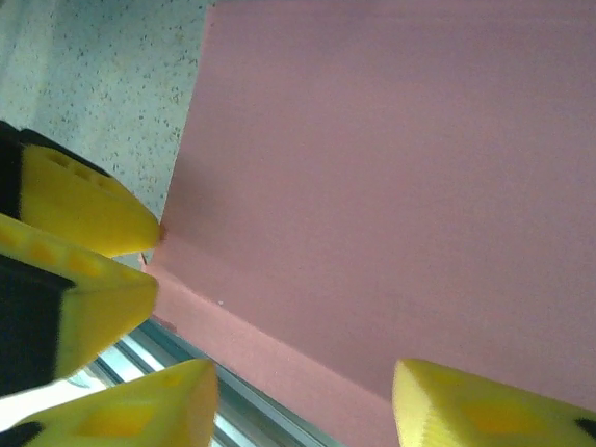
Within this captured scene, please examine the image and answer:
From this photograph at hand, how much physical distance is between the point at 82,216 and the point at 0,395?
0.079 meters

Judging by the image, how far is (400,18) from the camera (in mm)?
164

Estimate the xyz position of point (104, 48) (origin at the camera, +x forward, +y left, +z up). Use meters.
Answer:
(0.296, 0.141, 0.128)

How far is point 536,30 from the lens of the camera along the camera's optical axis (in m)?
0.136

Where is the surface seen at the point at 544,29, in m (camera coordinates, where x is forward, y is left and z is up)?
(0.135, -0.082, 0.065)

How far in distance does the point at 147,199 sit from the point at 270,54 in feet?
0.448

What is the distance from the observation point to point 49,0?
34.2cm

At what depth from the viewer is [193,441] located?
0.075 metres

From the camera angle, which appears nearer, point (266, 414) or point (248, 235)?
point (248, 235)

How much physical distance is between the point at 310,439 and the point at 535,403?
0.548 feet

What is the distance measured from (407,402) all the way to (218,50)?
17.5cm

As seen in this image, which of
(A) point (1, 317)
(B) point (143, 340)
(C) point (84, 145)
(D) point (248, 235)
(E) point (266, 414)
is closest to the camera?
(A) point (1, 317)

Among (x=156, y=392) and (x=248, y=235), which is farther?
(x=248, y=235)

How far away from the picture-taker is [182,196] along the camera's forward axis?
18.9 centimetres

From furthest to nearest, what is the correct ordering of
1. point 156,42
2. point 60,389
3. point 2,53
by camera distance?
point 2,53, point 60,389, point 156,42

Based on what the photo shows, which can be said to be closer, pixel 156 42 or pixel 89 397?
pixel 89 397

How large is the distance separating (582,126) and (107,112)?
0.291 metres

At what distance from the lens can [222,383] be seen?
246 millimetres

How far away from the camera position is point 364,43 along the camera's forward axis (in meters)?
0.172

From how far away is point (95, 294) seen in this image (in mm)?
118

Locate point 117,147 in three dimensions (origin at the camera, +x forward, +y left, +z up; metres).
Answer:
(0.293, 0.131, 0.055)

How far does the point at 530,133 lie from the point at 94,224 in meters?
0.176

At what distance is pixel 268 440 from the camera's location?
0.225m
